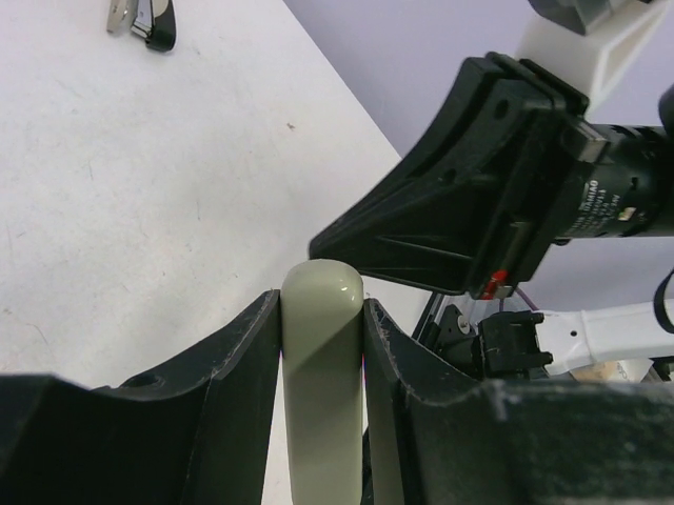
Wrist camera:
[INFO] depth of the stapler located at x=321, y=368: 14.0 cm
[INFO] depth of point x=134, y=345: 33.5 cm
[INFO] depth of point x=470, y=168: 16.8 cm
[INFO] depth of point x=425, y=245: 19.9 cm
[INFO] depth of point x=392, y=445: 6.8 cm
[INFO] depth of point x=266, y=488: 36.4 cm
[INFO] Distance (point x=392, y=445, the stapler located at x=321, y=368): 7.4 cm
